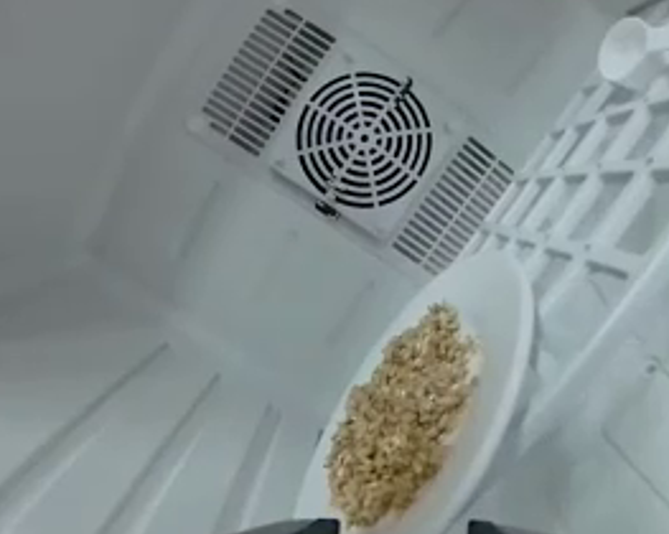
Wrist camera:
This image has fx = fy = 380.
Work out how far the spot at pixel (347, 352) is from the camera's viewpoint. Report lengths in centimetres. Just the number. 26.5
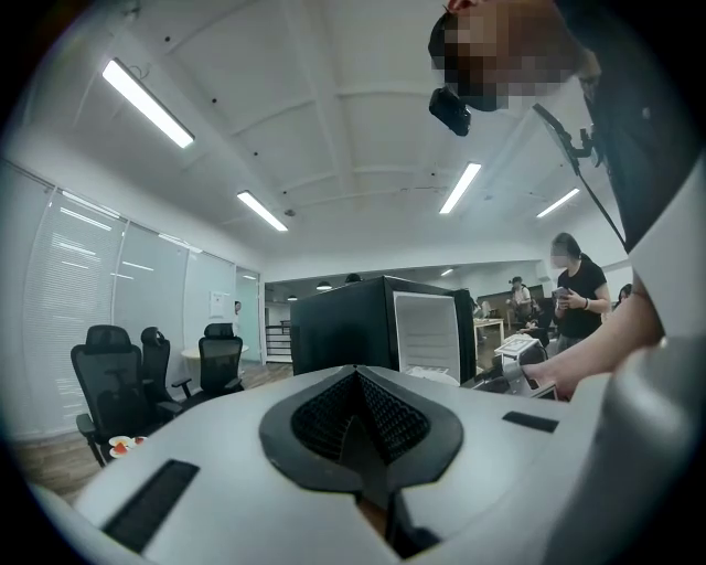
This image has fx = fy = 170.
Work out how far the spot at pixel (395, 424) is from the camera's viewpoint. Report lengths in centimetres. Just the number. 6.7
